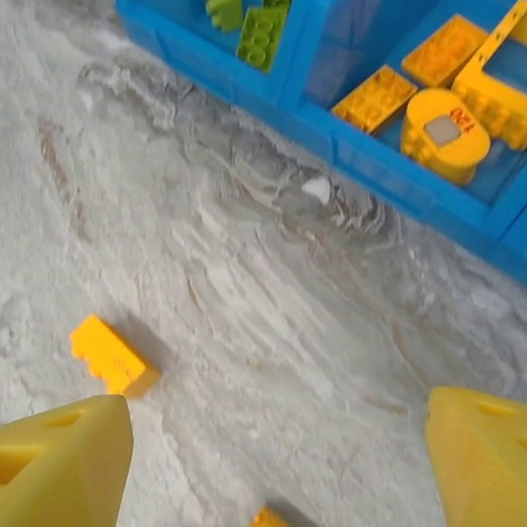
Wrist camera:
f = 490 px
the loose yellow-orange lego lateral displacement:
left 3.5in
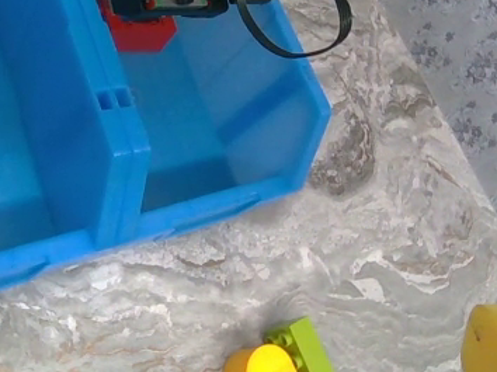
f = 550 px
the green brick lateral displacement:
right 2.9in
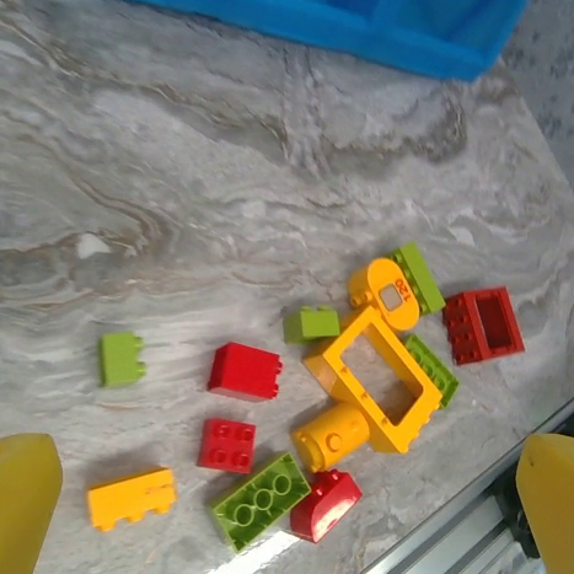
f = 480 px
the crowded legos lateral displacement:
left 1.1in
